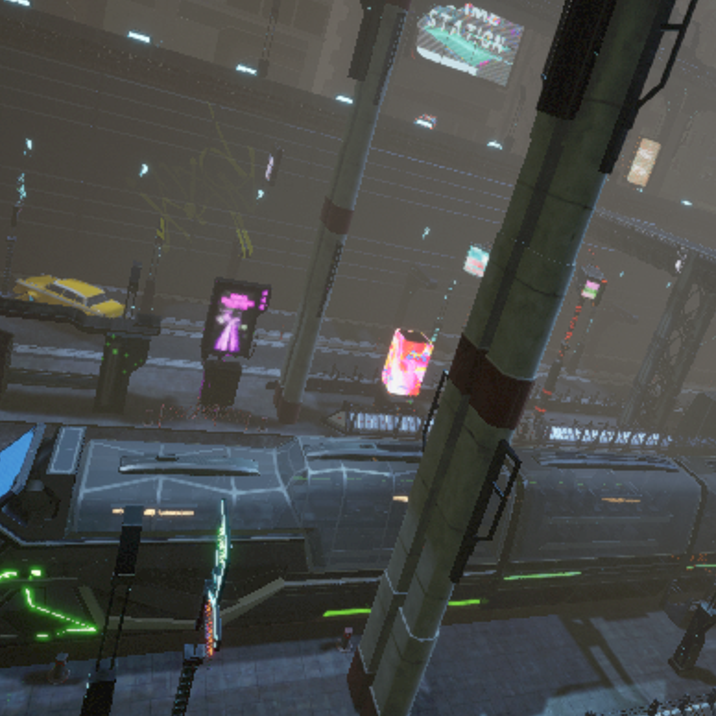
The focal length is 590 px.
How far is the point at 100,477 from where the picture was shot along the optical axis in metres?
17.1

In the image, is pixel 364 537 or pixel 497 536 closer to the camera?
pixel 364 537

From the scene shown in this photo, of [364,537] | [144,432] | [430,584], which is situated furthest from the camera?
[144,432]

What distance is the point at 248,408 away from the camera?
92.3 ft

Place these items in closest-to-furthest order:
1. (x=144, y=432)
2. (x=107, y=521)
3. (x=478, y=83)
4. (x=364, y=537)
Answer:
1. (x=107, y=521)
2. (x=364, y=537)
3. (x=144, y=432)
4. (x=478, y=83)

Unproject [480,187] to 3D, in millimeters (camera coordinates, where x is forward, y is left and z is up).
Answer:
(39604, -8666, 12095)

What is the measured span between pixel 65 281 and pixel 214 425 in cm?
1132

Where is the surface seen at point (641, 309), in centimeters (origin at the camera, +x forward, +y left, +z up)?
(4869, -2443, 430)

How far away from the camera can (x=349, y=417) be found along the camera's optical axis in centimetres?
2833

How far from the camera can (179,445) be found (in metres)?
25.5

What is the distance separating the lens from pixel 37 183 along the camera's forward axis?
107 ft

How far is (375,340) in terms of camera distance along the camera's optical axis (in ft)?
130

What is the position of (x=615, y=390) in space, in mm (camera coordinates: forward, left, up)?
(42756, -19041, -2212)

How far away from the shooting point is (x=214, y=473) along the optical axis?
16.3 meters

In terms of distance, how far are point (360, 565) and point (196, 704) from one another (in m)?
4.85

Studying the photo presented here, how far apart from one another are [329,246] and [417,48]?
2863 cm

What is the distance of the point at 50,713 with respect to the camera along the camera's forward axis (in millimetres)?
15045

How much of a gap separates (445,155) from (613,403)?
20643 mm

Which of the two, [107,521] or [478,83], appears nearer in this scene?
[107,521]

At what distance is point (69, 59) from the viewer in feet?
101

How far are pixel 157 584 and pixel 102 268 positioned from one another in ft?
81.5

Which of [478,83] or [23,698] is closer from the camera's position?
[23,698]

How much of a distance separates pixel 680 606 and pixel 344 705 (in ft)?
43.0
